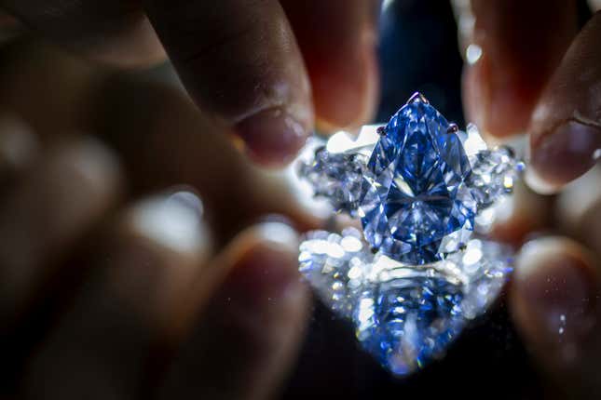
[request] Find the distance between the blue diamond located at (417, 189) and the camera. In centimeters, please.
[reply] 12.6 cm.
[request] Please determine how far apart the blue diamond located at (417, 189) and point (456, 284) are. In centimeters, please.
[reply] It comes to 1.6 cm.
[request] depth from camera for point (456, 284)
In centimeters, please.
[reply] Its depth is about 13.2 cm.
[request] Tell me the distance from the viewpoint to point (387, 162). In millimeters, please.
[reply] I'd say 127 mm.
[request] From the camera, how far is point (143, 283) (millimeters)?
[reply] It's 144 mm away.
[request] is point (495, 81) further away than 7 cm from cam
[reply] Yes
